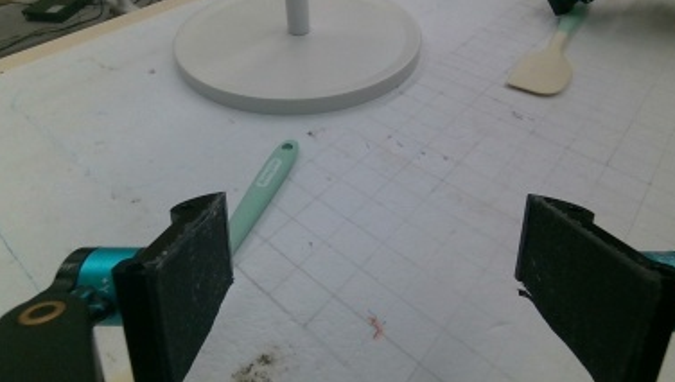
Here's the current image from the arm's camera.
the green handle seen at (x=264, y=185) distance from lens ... 22.1 cm
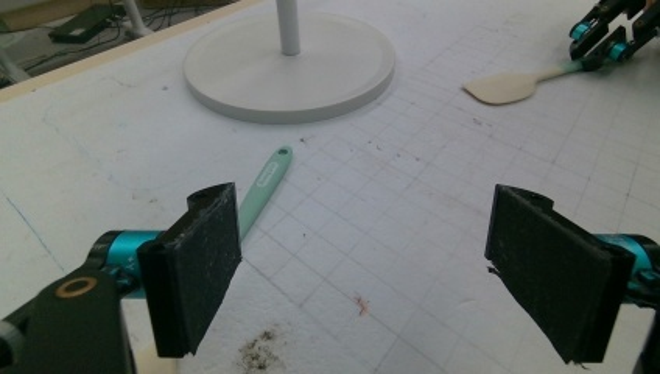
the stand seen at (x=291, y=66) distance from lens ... 32.1 cm
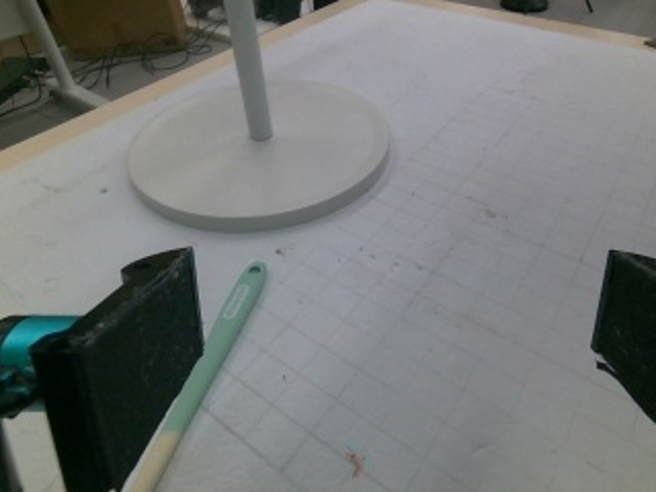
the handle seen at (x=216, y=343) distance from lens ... 23.4 cm
